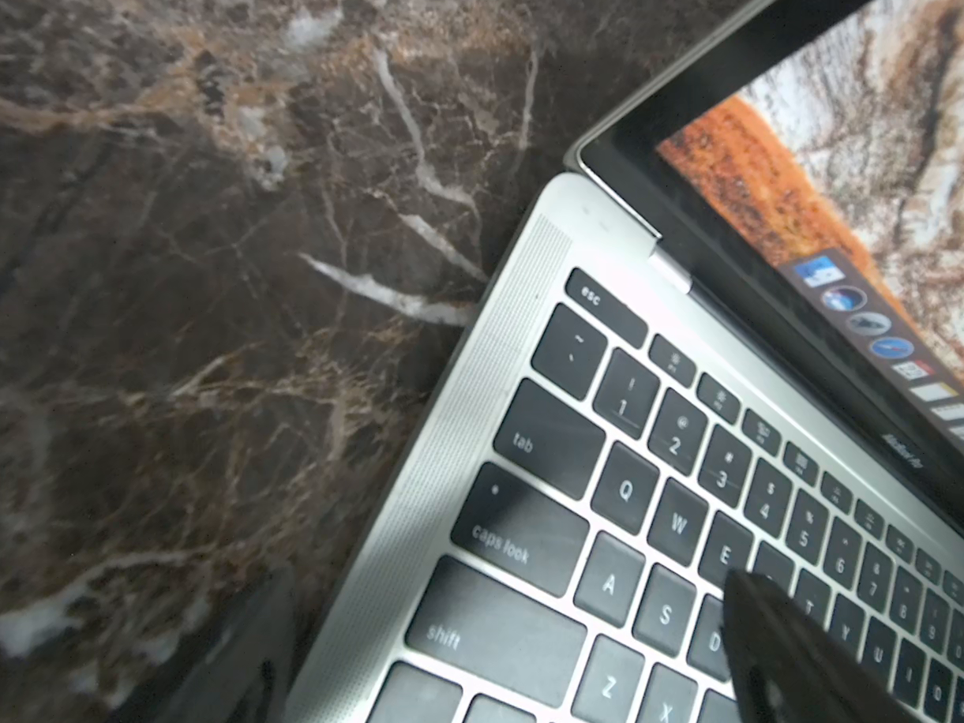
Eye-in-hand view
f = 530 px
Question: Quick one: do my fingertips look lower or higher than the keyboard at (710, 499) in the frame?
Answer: In the frame, the fingertips appear lower than the keyboard at (710, 499).

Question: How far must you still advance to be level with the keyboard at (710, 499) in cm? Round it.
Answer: 4 cm more.

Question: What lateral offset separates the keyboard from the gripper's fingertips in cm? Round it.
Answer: Around 5 cm to the right.

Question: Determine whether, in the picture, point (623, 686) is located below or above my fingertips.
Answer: In the picture, point (623, 686) is below the fingertips.

